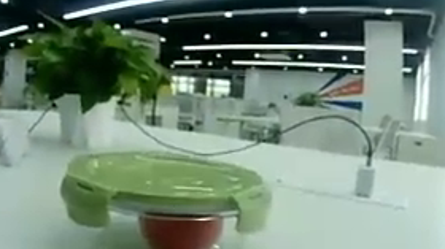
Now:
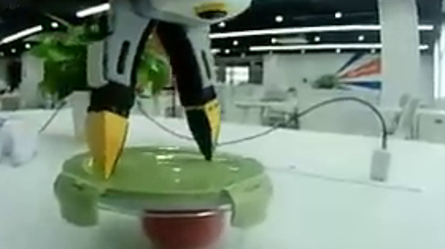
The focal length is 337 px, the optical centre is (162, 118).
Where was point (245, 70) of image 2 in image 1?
[226, 83]
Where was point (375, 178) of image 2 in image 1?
[360, 194]
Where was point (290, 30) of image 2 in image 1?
[274, 46]
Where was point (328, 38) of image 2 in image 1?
[311, 57]
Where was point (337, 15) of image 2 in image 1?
[322, 34]
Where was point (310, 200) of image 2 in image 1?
[298, 213]
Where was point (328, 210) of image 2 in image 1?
[315, 222]
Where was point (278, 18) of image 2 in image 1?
[264, 33]
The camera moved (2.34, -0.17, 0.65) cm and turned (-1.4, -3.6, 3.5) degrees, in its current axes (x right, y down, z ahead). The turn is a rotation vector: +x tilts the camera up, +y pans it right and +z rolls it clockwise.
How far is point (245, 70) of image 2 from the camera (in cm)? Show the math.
Same point in image 1: (226, 83)
Lens distortion: small
Corrected for the turn = (226, 83) rotated by (1.4, 3.6, -3.5) degrees = (246, 70)
Shift in x = 246 - 245 = 1 px, too small to triangulate
Depth: about 539.7 cm
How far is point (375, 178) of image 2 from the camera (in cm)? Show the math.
Same point in image 1: (360, 194)
Lens distortion: too large to triangulate
Depth: about 45.5 cm
